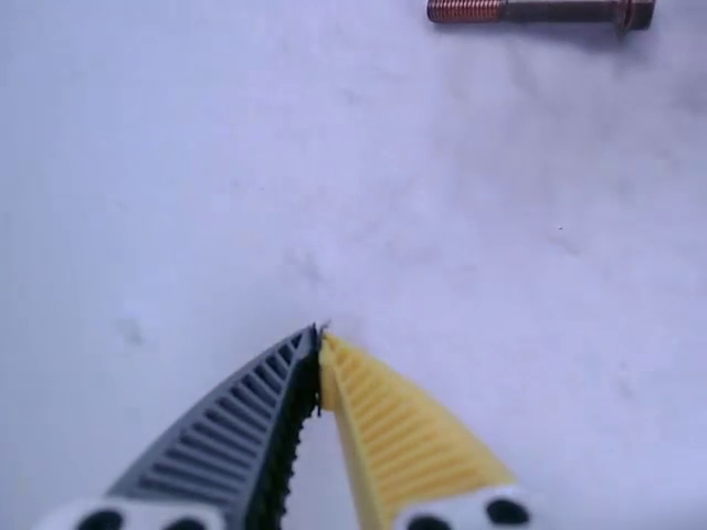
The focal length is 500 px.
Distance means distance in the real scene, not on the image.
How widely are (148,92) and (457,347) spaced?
17.9 cm

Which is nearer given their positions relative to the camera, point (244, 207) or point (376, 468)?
point (376, 468)

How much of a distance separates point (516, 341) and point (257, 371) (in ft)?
0.402

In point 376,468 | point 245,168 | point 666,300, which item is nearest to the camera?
point 376,468

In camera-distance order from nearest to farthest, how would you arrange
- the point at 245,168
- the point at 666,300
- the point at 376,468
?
the point at 376,468 < the point at 666,300 < the point at 245,168

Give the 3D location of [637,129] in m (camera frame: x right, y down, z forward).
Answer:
(0.098, -0.043, 0.168)

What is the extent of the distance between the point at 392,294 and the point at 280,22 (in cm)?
12.1

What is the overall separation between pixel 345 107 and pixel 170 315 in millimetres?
139

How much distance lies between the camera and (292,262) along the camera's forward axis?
0.752 ft

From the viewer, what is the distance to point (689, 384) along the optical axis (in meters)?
0.178

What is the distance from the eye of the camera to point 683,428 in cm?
18.2

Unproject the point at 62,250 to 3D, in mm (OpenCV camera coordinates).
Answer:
(-152, -5, 272)

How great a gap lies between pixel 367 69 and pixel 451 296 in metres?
0.097

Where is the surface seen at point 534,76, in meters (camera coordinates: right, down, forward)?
(0.067, -0.064, 0.177)

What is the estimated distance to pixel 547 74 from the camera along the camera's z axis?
0.175 metres

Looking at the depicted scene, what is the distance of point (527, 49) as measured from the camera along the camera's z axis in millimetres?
176

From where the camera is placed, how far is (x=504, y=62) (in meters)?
0.179

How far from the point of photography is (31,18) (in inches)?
9.57

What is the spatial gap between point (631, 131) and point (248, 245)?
0.161m

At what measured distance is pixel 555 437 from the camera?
0.200 m

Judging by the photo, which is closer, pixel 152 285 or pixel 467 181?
pixel 467 181

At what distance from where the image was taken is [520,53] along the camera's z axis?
0.177 metres

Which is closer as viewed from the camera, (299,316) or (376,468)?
(376,468)
